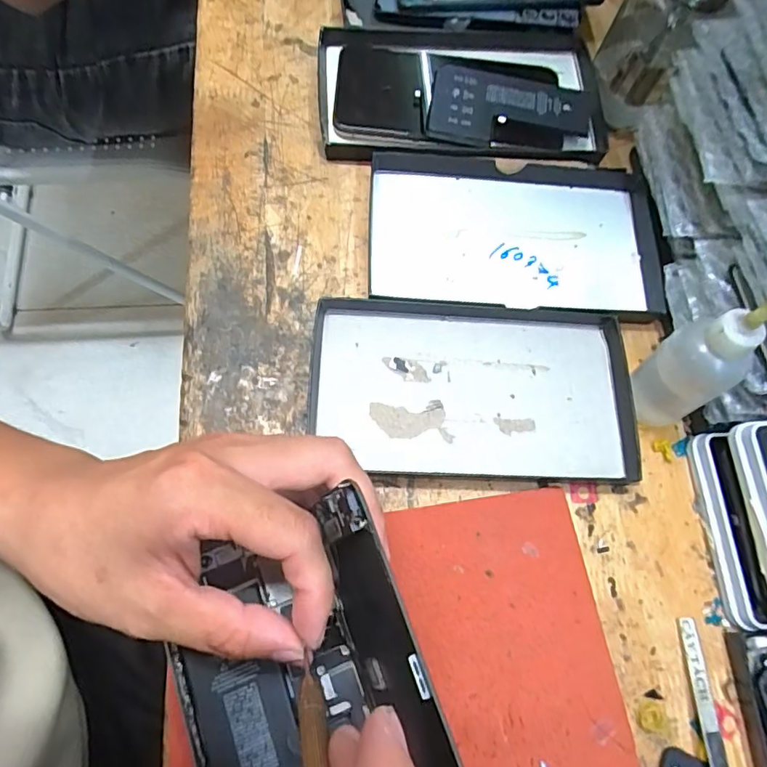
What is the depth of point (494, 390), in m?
0.28
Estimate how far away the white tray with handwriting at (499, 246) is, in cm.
32.0
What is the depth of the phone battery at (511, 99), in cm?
34.0
